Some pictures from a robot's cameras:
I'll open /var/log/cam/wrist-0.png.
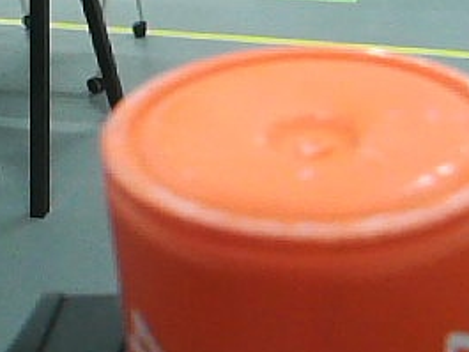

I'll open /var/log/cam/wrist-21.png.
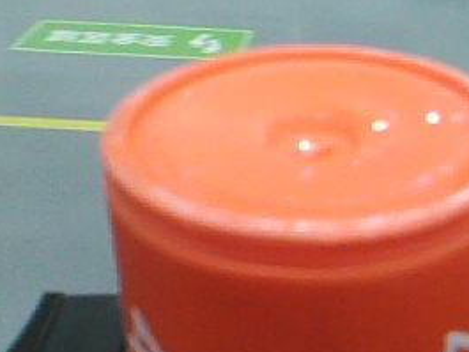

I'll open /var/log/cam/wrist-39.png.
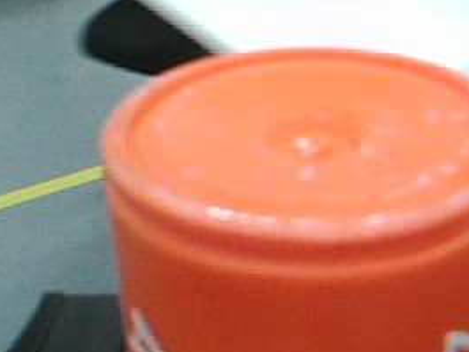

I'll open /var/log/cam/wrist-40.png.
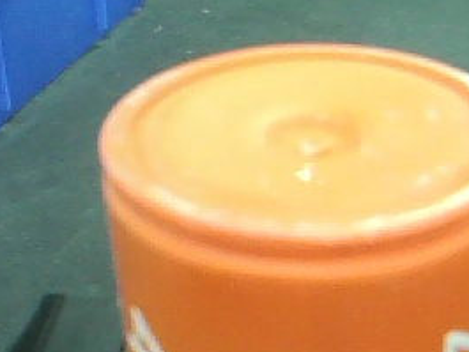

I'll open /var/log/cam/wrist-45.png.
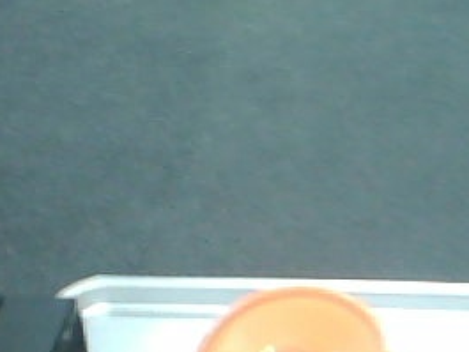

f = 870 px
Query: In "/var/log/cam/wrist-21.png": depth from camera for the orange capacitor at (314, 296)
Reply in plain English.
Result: 0.077 meters, roughly.
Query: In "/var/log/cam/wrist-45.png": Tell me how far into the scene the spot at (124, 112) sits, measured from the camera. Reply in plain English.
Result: It's roughly 0.399 meters from the lens.
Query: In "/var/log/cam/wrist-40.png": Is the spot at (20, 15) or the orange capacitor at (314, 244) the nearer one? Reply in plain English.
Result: the orange capacitor at (314, 244)
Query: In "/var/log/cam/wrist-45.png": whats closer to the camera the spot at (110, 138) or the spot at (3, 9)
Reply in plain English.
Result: the spot at (110, 138)
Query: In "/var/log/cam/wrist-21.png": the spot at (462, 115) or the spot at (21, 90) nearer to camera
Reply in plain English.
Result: The spot at (462, 115), it seems.
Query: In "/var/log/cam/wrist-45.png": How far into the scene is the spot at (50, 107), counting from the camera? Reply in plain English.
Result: I'd estimate 0.410 meters.
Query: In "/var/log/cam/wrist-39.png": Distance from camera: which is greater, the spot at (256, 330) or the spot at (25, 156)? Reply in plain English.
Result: That's the spot at (25, 156).
